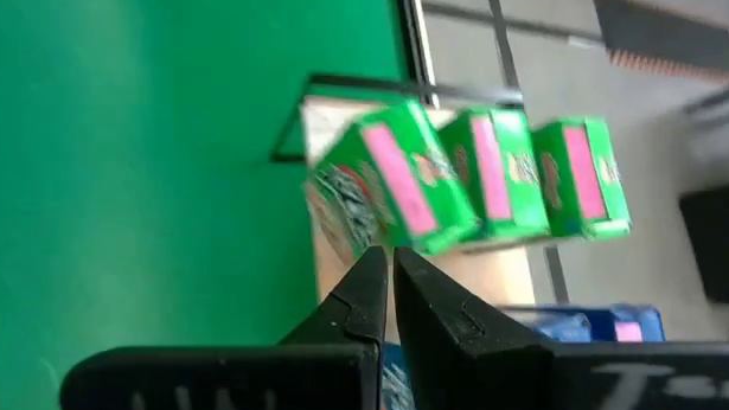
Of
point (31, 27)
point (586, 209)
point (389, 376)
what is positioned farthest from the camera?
point (31, 27)

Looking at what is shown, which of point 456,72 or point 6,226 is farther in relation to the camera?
point 456,72

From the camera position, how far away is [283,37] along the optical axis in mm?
477

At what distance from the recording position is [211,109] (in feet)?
1.39

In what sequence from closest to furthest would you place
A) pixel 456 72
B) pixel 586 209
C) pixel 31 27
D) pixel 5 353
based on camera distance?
pixel 586 209
pixel 5 353
pixel 31 27
pixel 456 72

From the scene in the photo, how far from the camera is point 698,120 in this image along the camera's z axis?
2.42 meters

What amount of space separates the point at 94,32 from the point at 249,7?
0.17m

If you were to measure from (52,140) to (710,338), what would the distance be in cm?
266.9

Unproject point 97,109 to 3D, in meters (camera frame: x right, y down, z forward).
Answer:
(-0.267, -0.095, 0.378)

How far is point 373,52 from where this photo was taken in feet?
1.73

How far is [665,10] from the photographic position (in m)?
2.53

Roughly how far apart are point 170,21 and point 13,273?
0.29 meters

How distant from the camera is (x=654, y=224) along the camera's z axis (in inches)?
78.32

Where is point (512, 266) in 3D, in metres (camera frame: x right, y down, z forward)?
(0.132, 0.055, 0.346)

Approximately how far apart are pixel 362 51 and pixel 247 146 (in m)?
0.21

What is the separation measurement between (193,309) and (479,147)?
12.28 inches

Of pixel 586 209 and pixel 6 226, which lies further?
pixel 6 226

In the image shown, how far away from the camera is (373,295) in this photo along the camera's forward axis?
0.245 feet

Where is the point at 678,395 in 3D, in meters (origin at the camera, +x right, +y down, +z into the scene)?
(0.029, 0.018, 0.036)

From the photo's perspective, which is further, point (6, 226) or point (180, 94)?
point (180, 94)

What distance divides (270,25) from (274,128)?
0.14 meters

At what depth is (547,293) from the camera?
161.3 centimetres

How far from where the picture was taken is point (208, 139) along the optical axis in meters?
0.41
